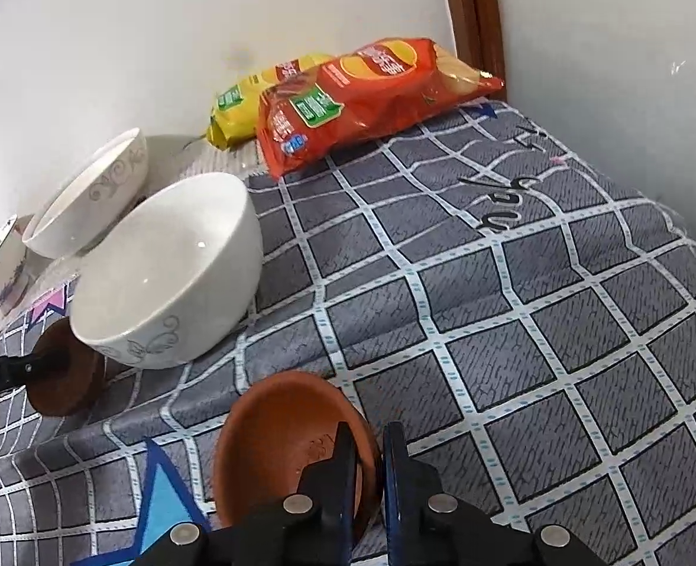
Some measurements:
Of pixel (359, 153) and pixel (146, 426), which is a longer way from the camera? pixel (359, 153)
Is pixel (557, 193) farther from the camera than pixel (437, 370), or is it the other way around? pixel (557, 193)
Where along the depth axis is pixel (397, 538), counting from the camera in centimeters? 6.2
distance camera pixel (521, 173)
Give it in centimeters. 20.1
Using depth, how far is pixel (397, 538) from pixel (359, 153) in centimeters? 27.3
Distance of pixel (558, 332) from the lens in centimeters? 13.9
